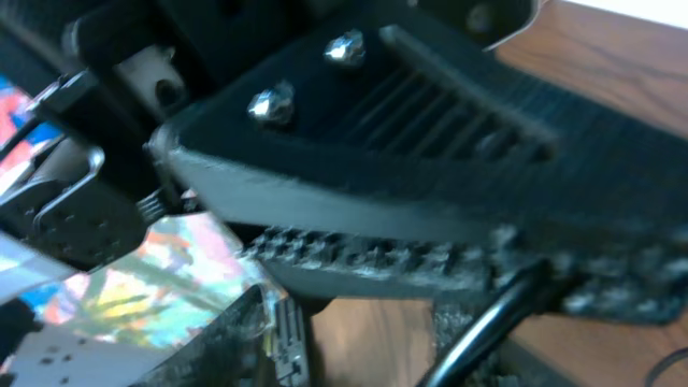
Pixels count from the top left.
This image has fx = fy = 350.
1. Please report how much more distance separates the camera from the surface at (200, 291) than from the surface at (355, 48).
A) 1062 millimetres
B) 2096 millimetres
A
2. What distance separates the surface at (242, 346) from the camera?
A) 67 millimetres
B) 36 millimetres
A
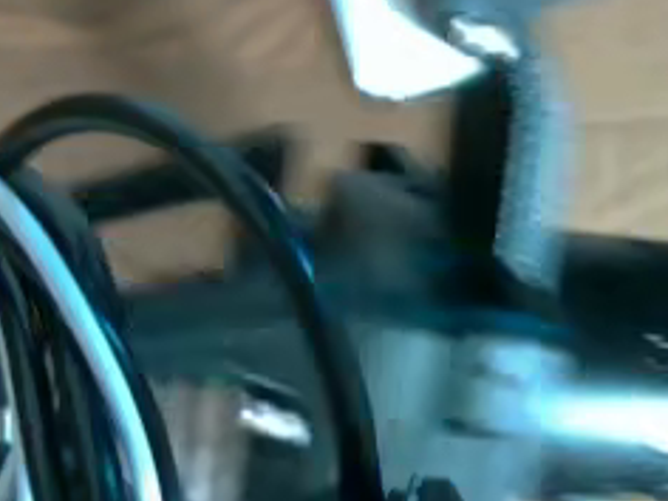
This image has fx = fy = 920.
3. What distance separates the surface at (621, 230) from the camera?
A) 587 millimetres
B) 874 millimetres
B
